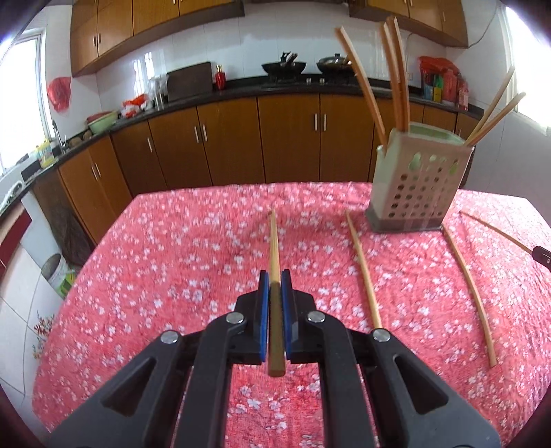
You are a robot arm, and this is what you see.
In this image, is the surface at column 135, row 98 over 30 inches away from the camera?
Answer: yes
Work out how far the surface at column 208, row 164 is from the camera's viewpoint.
Answer: The surface at column 208, row 164 lies at roughly 54.0 inches from the camera.
depth from camera for the surface at column 318, row 227
Answer: From the look of it, the surface at column 318, row 227 is 11.4 inches from the camera.
Distance of the surface at column 208, row 164 relative to the surface at column 199, row 164?
Answer: The surface at column 199, row 164 and the surface at column 208, row 164 sit about 2.6 inches from each other.
The surface at column 205, row 284 and the surface at column 327, row 243: which is further from the camera?
Answer: Ranking the surface at column 205, row 284 and the surface at column 327, row 243 by depth, the farther comes out as the surface at column 327, row 243.
